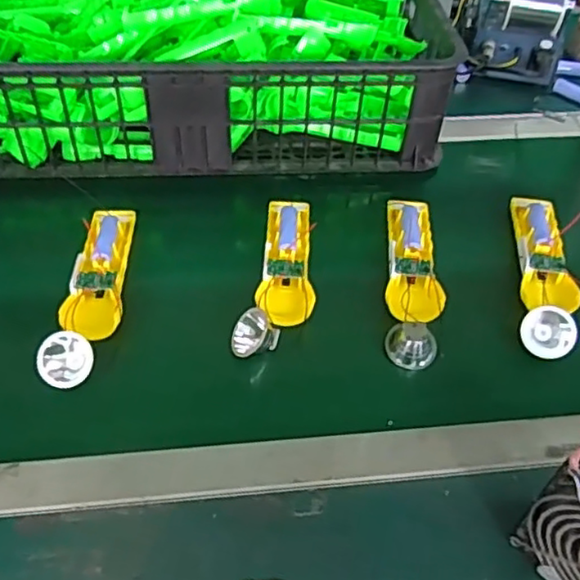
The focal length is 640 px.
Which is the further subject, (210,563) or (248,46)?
(248,46)

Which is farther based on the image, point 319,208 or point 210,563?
point 319,208

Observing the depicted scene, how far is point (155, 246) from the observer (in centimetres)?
77.1

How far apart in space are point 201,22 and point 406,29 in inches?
11.55

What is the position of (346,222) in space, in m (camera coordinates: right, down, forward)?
(0.069, -0.082, 0.787)

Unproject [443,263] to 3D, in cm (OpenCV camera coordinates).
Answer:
(17.3, -3.0, 72.5)

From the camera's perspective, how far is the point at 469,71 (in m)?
0.862

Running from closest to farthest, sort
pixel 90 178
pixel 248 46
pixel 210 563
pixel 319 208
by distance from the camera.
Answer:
pixel 210 563 < pixel 248 46 < pixel 90 178 < pixel 319 208

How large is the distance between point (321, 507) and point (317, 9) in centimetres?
52.9

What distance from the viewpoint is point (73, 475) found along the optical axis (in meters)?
0.466

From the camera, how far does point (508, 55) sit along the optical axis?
84.8 centimetres

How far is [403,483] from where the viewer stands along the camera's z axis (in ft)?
1.555

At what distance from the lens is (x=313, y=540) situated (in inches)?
17.50

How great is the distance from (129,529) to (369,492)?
17.3 centimetres

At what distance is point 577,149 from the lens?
0.844 metres

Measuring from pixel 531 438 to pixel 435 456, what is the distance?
0.274ft

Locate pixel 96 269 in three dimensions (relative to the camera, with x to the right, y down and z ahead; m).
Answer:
(-0.178, -0.019, 0.588)

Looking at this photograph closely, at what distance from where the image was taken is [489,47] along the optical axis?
2.792 ft

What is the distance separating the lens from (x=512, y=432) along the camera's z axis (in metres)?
0.516

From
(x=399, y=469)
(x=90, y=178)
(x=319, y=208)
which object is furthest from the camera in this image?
(x=319, y=208)

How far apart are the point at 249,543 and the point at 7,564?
6.34 inches

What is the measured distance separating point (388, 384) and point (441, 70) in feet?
1.052

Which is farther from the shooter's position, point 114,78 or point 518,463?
point 114,78
